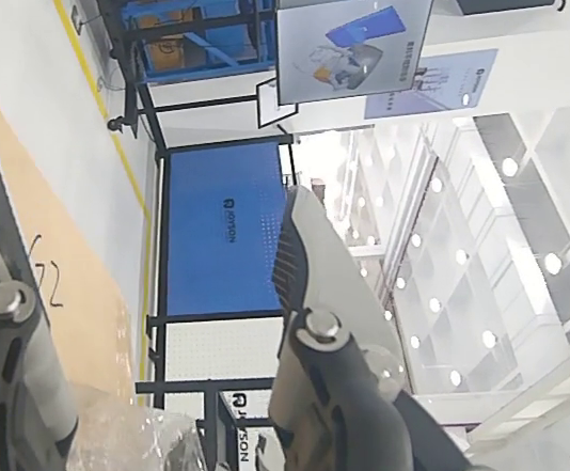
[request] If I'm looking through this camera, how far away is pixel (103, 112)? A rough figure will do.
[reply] 2.8 m.
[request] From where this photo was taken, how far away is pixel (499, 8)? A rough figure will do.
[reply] 3.6 m.
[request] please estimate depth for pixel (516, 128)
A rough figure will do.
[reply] 6.7 m.
